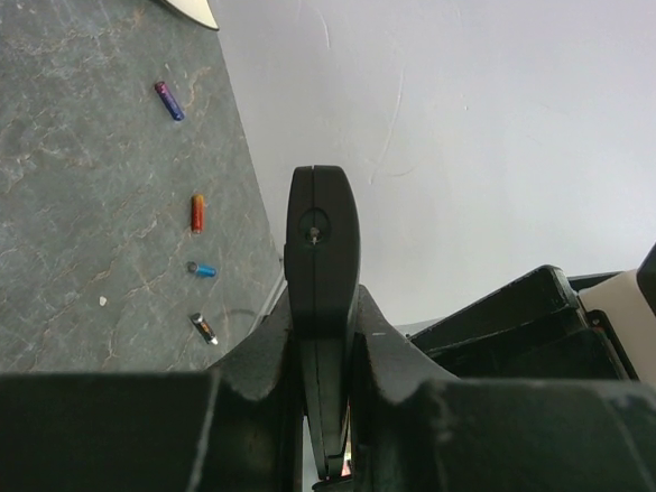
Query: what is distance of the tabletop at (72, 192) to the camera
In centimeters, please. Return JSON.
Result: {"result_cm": 28.9}
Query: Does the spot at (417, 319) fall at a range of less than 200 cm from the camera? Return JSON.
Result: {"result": true}
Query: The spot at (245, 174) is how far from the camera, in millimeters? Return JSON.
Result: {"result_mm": 678}
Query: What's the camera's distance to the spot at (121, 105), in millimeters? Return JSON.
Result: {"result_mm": 368}
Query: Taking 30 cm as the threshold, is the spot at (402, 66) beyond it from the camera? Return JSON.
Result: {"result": true}
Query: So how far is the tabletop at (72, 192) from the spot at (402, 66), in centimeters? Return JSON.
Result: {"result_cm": 57.1}
